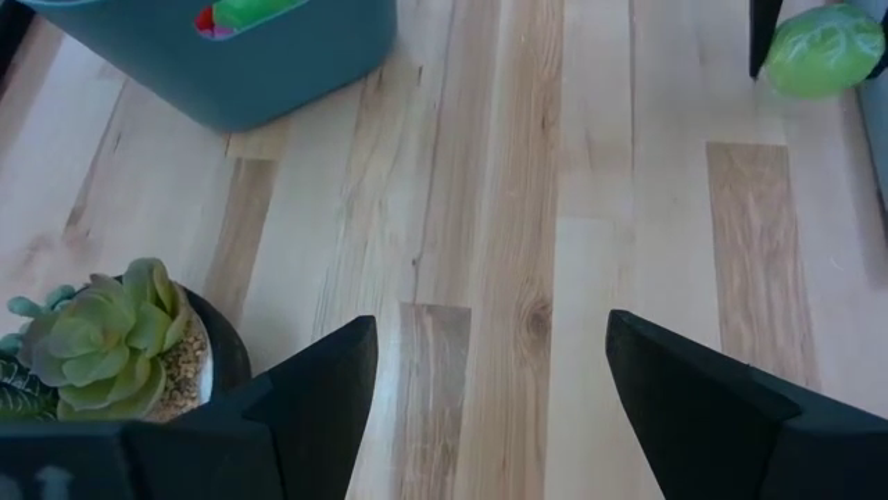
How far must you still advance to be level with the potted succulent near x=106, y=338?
57 millimeters
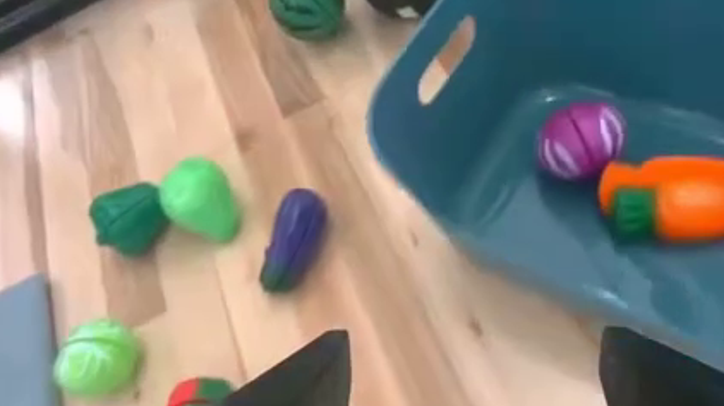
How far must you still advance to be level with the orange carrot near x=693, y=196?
204 millimeters
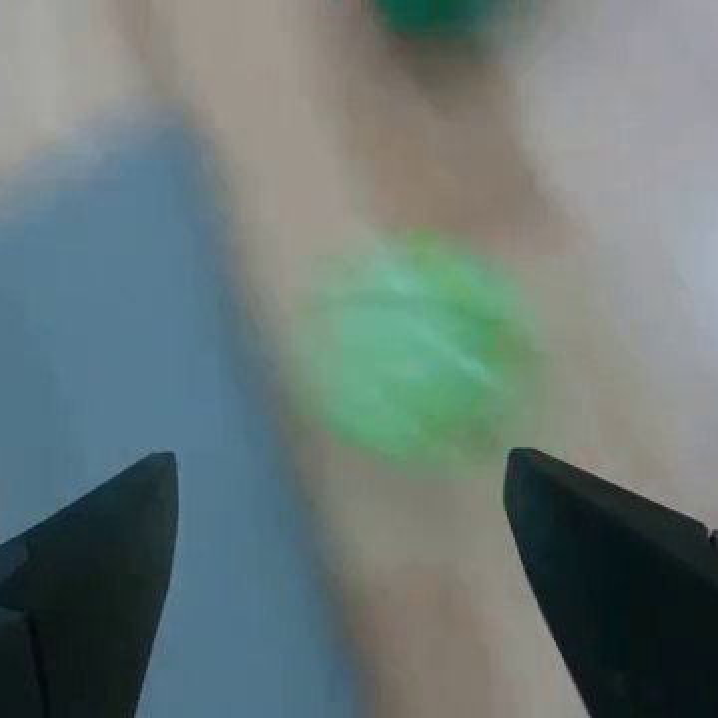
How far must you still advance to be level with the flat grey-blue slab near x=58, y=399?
98 millimeters
